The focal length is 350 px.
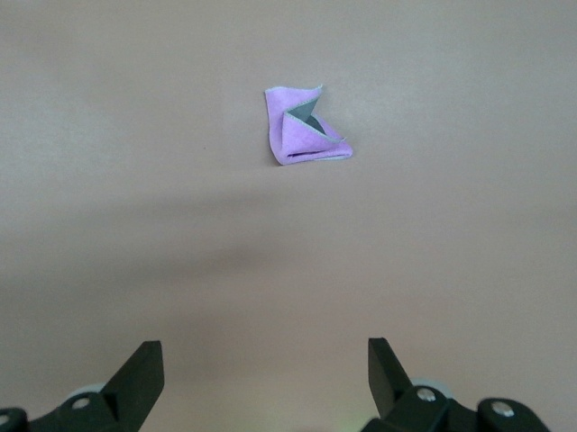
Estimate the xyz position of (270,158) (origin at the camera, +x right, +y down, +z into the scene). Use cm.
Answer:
(-3.3, -9.7, 57.8)

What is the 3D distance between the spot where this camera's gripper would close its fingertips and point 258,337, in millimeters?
497

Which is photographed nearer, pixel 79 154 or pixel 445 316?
pixel 79 154

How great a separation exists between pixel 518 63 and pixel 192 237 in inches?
23.71

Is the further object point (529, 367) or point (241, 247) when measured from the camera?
point (529, 367)

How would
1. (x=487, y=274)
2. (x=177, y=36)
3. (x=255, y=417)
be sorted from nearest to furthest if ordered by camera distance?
1. (x=177, y=36)
2. (x=487, y=274)
3. (x=255, y=417)

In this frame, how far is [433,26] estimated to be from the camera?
1.772 feet

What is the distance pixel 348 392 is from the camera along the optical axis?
2.150 ft

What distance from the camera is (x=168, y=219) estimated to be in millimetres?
594

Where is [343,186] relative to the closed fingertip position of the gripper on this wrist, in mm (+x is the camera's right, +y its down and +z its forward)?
(100, -111, 423)

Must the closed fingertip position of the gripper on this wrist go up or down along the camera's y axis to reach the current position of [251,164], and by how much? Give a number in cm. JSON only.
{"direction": "up", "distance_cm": 14.8}

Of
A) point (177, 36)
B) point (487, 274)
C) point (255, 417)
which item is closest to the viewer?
point (177, 36)

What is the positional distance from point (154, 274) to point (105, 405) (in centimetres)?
53.7

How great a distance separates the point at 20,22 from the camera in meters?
0.54

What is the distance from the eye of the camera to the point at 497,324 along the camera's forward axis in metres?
0.63

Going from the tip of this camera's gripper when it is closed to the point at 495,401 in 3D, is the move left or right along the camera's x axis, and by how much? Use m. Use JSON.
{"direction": "right", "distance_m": 0.069}

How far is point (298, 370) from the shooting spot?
0.65 metres

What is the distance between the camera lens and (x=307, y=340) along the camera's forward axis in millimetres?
636

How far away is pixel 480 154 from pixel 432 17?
23.1 cm

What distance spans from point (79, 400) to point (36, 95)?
0.62m

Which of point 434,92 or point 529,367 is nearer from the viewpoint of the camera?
point 434,92

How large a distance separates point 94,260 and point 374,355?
599mm

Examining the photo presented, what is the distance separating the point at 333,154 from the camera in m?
0.57

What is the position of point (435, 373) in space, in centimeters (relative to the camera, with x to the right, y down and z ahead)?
(27.3, 29.3, 65.1)

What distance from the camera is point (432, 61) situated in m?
0.55

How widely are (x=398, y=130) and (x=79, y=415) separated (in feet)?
1.85

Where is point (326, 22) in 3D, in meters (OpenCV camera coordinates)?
(0.056, -0.304, 0.539)
